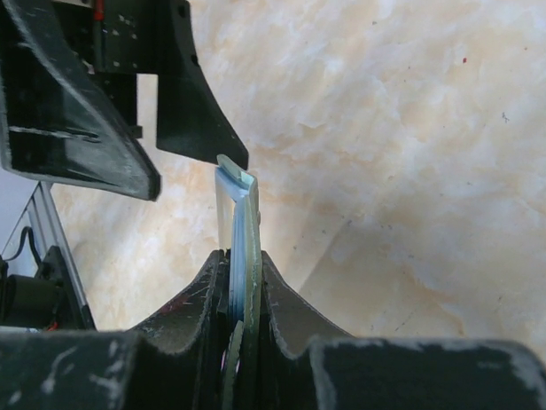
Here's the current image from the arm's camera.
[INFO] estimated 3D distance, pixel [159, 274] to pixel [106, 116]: 0.233 m
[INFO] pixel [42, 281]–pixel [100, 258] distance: 0.082 m
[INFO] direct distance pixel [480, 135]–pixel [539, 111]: 0.028 m
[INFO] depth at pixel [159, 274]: 0.377 m
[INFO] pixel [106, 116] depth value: 0.175 m
